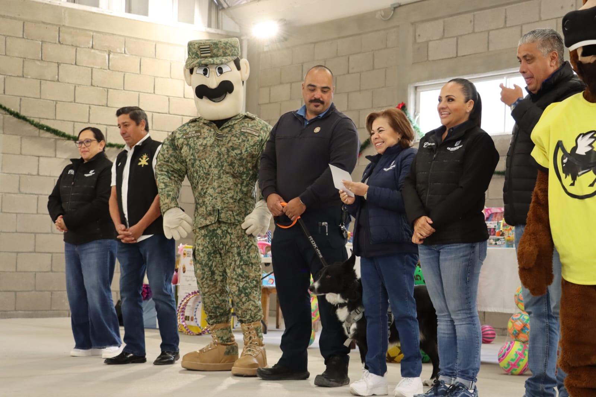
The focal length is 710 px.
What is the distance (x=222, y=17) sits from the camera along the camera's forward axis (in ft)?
29.6

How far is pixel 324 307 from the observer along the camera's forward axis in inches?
145

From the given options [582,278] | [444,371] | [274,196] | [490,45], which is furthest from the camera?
[490,45]

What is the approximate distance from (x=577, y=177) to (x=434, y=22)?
5663mm

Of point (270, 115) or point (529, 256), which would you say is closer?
point (529, 256)

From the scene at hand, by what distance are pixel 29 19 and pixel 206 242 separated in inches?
201

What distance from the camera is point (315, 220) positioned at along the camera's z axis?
3629 mm

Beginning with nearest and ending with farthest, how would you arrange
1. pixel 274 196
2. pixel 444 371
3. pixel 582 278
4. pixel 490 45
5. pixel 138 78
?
pixel 582 278
pixel 444 371
pixel 274 196
pixel 490 45
pixel 138 78

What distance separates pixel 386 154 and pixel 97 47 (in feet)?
18.5

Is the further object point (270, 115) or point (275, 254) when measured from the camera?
point (270, 115)

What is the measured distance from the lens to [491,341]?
5.77m

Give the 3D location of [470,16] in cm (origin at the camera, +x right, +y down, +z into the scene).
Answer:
(172, -182, 705)

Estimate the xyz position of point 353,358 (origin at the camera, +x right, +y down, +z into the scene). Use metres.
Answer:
(0.39, 1.13, 5.00)

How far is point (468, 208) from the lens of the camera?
2936 millimetres

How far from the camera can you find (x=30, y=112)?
778 centimetres

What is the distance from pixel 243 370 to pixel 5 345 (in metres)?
2.37

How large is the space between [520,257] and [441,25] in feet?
18.1

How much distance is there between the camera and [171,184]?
13.2 feet

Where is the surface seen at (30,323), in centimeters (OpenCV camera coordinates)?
(-267, 125, 707)

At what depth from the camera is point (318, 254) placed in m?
3.55

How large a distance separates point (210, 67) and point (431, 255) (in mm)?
1823

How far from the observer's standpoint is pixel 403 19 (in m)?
7.59

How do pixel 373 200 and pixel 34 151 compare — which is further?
pixel 34 151
